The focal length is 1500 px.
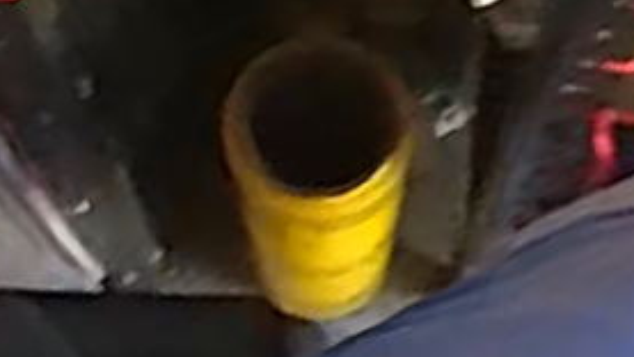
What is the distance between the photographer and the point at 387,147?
80.6cm

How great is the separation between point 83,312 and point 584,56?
25.4 cm

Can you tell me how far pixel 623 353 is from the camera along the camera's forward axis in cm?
56.9

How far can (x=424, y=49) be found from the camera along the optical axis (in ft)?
3.312

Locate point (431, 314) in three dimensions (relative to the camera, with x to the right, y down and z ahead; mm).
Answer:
(47, 55, 622)

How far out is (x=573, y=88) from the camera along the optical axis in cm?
62.2

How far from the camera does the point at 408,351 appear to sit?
1.976 ft

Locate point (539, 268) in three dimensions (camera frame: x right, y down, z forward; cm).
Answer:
(9.0, 3.7, 62.0)

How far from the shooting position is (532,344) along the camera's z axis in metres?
0.579

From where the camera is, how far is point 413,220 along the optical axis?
3.629 feet

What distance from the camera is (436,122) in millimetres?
1140

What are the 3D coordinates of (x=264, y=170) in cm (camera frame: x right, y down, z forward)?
(-2.9, -0.4, 81.9)

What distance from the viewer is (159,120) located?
1067 millimetres

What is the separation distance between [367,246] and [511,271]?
0.303 m
